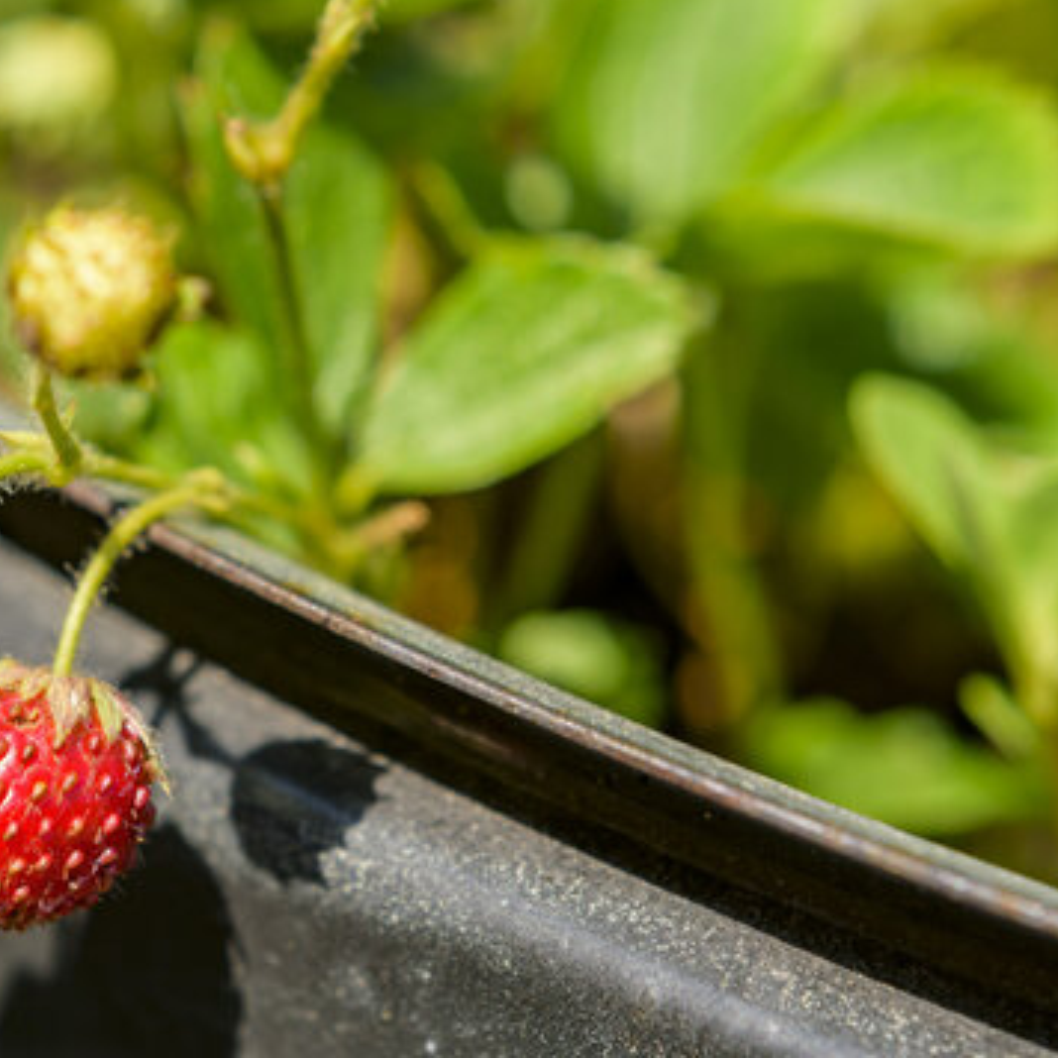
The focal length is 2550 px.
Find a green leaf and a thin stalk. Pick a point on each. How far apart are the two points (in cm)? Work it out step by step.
Green leaf: at (310, 224), depth ≈ 16.3 cm
Thin stalk: at (298, 349), depth ≈ 14.8 cm
Offset across the image ≈ 0.9 cm
Depth offset = 16.3 − 14.8 = 1.5 cm
Distance = √(offset across the image² + depth offset²) = √(0.9² + 1.5²) = 1.7 cm
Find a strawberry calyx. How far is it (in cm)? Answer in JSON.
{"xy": [78, 705], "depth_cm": 12.7}
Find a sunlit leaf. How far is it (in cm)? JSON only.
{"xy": [521, 364], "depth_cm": 15.7}
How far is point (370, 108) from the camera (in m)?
0.17
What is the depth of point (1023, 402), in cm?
18.3
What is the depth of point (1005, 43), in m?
0.22
